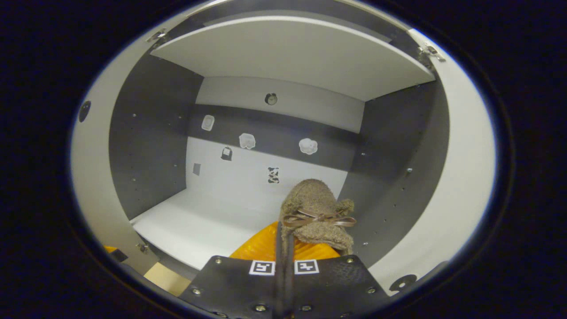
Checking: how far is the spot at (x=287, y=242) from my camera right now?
about 94mm
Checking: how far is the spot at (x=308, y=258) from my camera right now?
about 77mm
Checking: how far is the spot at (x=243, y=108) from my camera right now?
about 347mm
